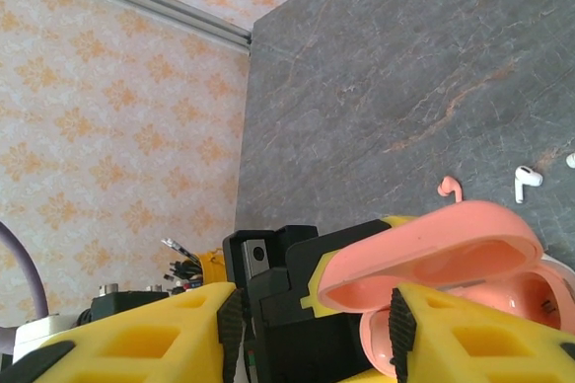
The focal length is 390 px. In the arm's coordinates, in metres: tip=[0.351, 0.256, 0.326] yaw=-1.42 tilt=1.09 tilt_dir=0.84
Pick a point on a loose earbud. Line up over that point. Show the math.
Loose earbud: pixel (449, 186)
Spot straight below the gripper: (369, 296)
Error right in the image: about -0.136 m (as if seen from straight overhead; perspective puts the point's pixel right of the landing spot)
Error up in the image: about 0.091 m
Image right, in the arm's axes = (cos(yaw), sin(yaw)) = (cos(-1.42), sin(-1.42)) = (0.150, -0.989)
Image up, in the arm's axes = (-sin(yaw), cos(yaw)) = (0.989, 0.150)
Move = error right * image right + error up * image up = -0.136 * (0.150, -0.989) + 0.091 * (0.989, 0.150) = (0.070, 0.148) m
Goal = tip + move = (0.351, 0.256) + (0.070, 0.148) = (0.421, 0.404) m
Distance to move = sqrt(0.070^2 + 0.148^2) = 0.164 m
Lined up to begin with (within 0.02 m)? 0.164 >= 0.02, so no
